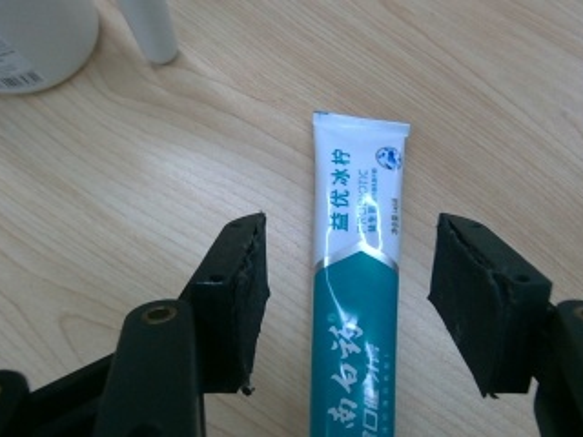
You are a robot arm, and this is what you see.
Seen from the camera, the spot at 396,141 lies at a depth of 18.1 cm.
From the viewpoint of this photo, the spot at 228,403 is 16.1 cm away.
In this image, the depth of the spot at 51,197 is roughly 18.2 cm.
From the look of it, the spot at 4,64 is 16.9 cm from the camera.
The spot at 51,197 lies at a distance from the spot at 4,64 of about 5.6 cm.
From where the picture was taken, the spot at 432,323 is about 17.1 cm away.
The spot at 339,319 lies at roughly 15.1 cm from the camera.
